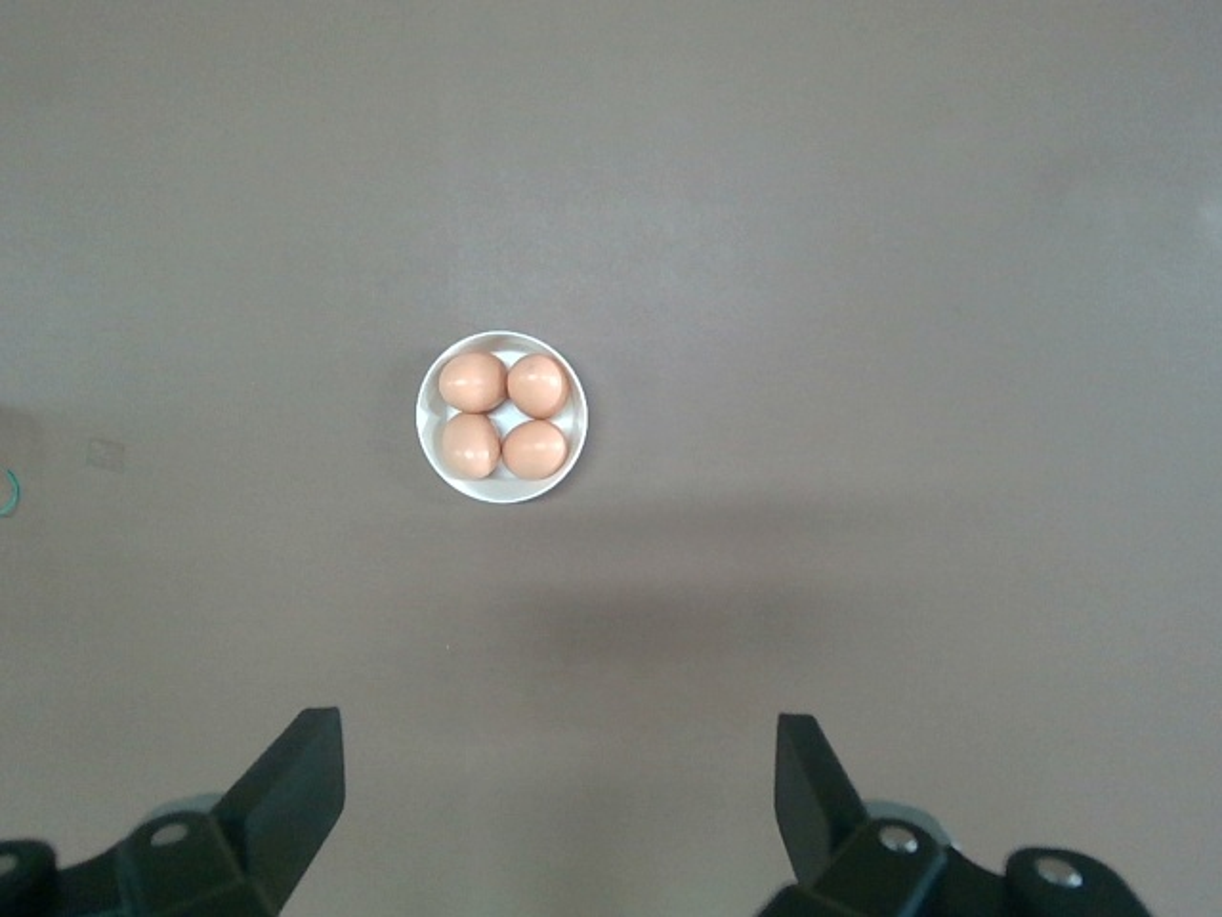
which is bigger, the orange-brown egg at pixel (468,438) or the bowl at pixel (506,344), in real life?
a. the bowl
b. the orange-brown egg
a. the bowl
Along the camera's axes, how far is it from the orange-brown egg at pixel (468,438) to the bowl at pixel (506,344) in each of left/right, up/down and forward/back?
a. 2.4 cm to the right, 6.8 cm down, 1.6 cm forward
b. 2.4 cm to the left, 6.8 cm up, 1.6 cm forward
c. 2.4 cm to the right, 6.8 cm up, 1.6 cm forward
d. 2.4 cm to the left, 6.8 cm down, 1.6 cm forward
c. 2.4 cm to the right, 6.8 cm up, 1.6 cm forward
